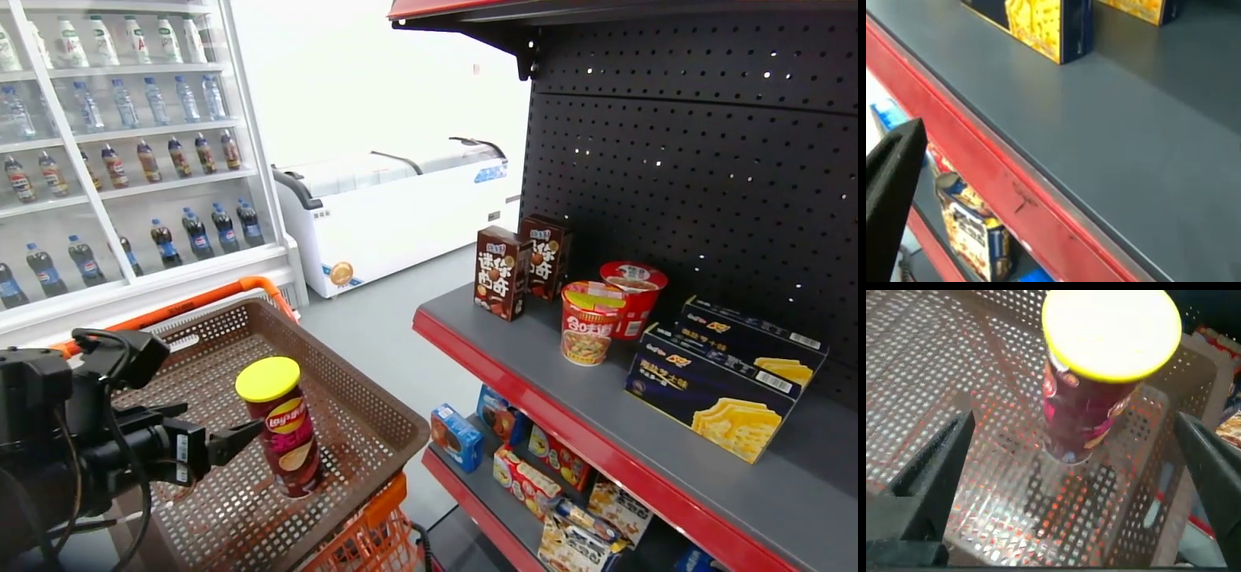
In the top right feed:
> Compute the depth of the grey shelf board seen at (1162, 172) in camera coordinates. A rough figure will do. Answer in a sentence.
The grey shelf board seen at (1162, 172) sits 0.29 meters from the camera.
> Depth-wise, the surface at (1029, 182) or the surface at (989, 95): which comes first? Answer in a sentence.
For the surface at (1029, 182) versus the surface at (989, 95), closer to the camera is the surface at (1029, 182).
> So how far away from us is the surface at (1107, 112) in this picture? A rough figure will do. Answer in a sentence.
Seen from the camera, the surface at (1107, 112) lies at a depth of 0.34 meters.
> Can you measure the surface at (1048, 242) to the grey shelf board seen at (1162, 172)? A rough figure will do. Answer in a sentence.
The actual distance between the surface at (1048, 242) and the grey shelf board seen at (1162, 172) is close to 0.09 meters.
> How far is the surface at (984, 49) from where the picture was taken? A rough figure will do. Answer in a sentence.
The surface at (984, 49) lies at roughly 0.41 meters from the camera.
